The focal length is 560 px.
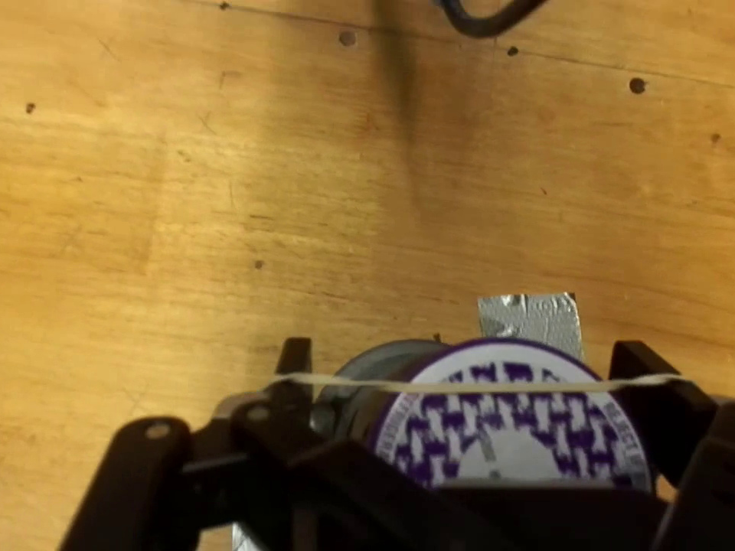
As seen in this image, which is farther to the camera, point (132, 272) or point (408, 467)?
point (132, 272)

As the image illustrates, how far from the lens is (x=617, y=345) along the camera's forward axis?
0.524 feet

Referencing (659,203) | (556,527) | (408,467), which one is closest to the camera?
(556,527)

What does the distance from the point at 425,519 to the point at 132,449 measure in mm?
55

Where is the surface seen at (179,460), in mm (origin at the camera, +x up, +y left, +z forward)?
(-33, 34, 100)

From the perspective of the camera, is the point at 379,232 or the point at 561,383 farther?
the point at 379,232

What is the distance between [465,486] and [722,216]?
0.867 feet

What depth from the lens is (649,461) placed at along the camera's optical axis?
131mm

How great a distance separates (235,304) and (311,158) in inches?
3.31

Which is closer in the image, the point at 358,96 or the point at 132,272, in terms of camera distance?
the point at 132,272

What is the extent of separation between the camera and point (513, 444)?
0.129 meters

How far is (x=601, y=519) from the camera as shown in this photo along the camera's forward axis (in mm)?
89

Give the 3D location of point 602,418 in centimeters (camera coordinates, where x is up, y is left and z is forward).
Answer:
(-3.4, -5.5, 13.3)

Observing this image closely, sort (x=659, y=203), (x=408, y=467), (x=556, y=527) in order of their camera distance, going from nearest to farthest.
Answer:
(x=556, y=527) < (x=408, y=467) < (x=659, y=203)

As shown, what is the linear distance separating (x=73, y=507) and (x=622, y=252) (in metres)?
0.283

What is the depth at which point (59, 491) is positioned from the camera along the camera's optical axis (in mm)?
241

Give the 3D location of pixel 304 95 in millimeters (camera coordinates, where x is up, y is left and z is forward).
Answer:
(95, 33, 295)

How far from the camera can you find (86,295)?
0.263 metres

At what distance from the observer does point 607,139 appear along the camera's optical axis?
300 mm

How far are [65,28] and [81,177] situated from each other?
85 mm

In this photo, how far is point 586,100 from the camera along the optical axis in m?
0.305

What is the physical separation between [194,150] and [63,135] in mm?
66

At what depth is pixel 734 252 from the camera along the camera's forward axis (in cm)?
29.0
